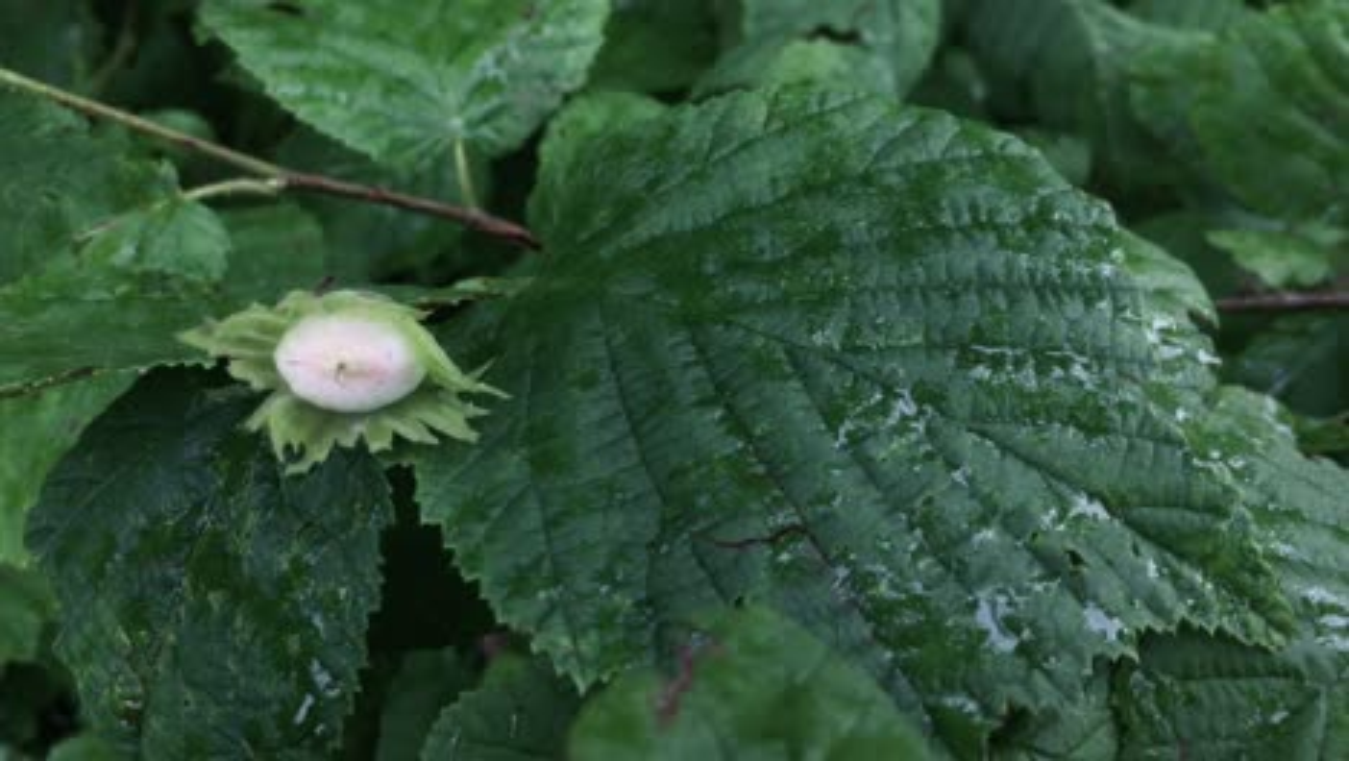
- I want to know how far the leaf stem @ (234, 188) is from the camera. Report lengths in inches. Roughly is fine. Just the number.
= 11
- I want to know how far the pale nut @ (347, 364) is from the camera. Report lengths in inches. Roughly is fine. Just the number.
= 9
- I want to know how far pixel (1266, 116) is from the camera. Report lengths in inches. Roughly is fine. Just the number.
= 11
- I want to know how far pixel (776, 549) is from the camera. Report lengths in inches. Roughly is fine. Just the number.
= 9
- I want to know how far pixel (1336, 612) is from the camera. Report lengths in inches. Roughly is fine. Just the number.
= 9
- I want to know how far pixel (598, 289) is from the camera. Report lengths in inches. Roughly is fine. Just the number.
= 10
